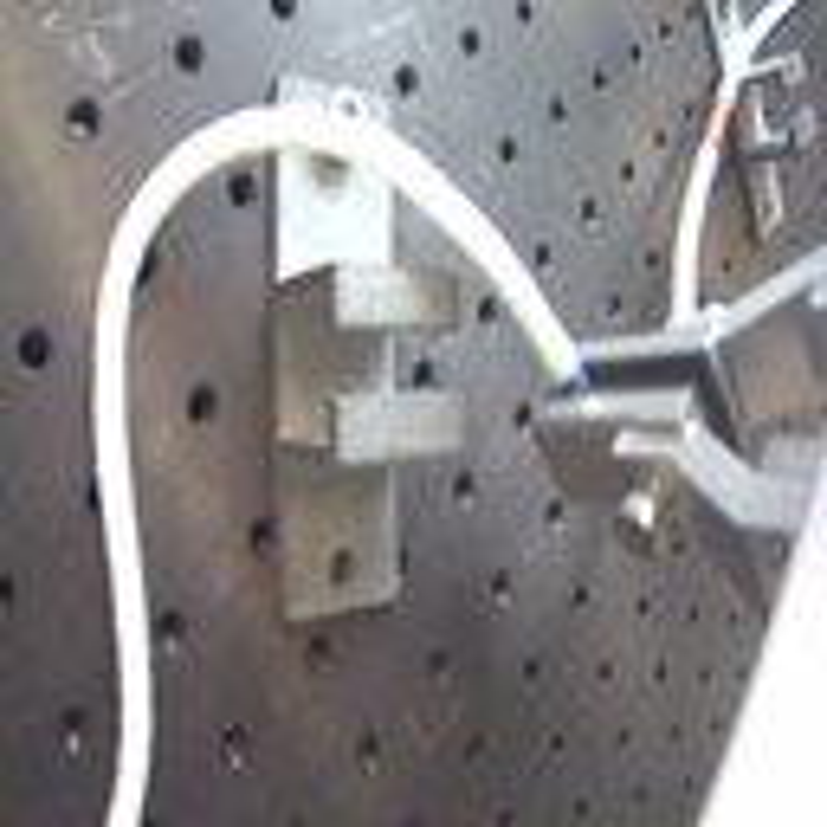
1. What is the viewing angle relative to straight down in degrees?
~36°
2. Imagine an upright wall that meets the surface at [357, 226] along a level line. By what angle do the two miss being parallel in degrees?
~89°
